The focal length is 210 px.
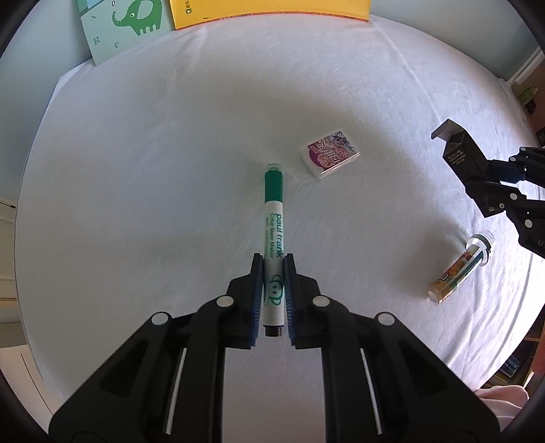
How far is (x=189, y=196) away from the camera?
17.8 centimetres

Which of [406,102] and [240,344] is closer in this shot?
[240,344]

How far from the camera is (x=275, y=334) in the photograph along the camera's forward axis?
10.5 centimetres

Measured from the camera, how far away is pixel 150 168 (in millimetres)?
184

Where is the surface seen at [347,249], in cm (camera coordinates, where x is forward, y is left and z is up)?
(16.1, -5.9, -2.6)

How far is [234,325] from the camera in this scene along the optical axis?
70 millimetres

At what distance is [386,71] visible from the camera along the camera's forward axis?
0.206 m

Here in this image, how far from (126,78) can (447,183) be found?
44.1cm

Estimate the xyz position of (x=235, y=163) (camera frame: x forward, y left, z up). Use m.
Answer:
(0.185, 0.036, 0.050)

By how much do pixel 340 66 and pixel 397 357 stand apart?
28.5 centimetres

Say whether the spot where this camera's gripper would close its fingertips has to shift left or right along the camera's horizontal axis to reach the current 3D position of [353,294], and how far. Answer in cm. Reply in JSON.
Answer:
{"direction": "right", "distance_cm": 6.3}

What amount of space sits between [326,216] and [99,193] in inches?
9.92

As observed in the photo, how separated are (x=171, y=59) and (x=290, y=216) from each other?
26.5 centimetres

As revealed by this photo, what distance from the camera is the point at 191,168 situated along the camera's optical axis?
0.604 ft

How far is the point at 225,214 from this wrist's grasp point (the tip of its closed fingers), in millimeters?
72

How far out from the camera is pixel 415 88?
0.207 m

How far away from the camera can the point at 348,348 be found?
5.4 cm

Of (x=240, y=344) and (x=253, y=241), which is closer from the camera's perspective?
(x=240, y=344)

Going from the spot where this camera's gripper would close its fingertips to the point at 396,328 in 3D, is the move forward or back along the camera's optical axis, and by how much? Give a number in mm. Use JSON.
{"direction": "back", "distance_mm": 70}

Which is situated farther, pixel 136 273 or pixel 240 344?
pixel 136 273

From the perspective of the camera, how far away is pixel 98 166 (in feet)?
0.603

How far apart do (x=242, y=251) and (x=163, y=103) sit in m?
0.194

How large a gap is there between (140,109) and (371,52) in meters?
0.325

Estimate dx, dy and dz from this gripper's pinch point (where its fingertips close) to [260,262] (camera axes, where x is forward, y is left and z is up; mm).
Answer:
(-19, 7, 11)

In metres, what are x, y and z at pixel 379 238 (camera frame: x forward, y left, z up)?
(0.162, -0.089, -0.017)
